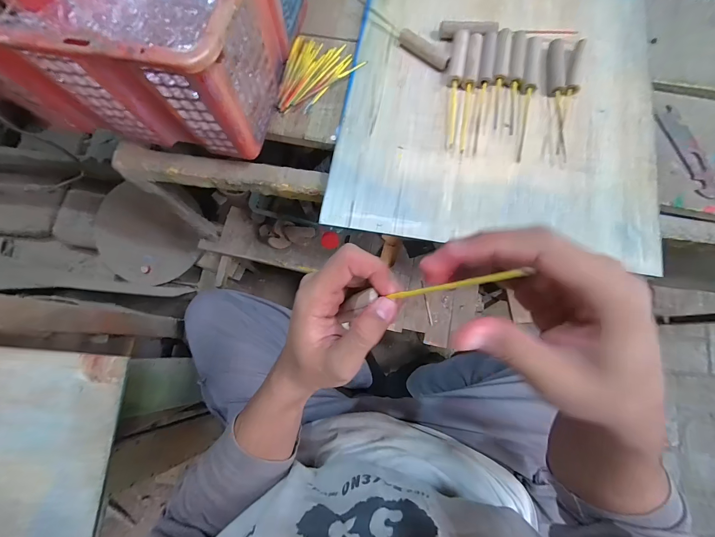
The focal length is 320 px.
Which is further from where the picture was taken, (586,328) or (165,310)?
(165,310)

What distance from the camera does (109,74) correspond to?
0.308m

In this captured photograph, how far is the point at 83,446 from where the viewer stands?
0.303 meters

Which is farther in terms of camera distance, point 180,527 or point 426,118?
point 426,118

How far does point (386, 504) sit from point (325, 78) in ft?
1.668

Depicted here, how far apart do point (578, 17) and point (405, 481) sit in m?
0.646

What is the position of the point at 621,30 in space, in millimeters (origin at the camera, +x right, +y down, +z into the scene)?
(371, -334, 445)

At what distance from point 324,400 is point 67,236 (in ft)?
3.196

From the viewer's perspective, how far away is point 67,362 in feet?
1.047

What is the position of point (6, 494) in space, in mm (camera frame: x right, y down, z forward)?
(-334, 215, 301)

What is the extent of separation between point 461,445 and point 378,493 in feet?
0.760

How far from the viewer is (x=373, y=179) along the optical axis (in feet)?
1.323

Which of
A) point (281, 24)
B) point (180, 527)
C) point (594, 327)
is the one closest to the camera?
point (594, 327)

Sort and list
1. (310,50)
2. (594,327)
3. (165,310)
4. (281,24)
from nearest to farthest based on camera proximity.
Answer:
(594,327), (281,24), (310,50), (165,310)

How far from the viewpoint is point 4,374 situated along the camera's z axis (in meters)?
0.318

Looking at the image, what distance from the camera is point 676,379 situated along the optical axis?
0.955m

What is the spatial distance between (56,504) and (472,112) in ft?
2.026

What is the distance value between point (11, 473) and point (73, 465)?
0.217 ft

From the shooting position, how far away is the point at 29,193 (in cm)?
103.9

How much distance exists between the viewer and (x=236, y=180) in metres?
0.436

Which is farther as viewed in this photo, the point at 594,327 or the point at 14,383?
the point at 14,383

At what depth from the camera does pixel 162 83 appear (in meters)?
0.300

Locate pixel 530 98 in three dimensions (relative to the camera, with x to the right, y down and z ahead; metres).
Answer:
(0.227, -0.223, 0.416)
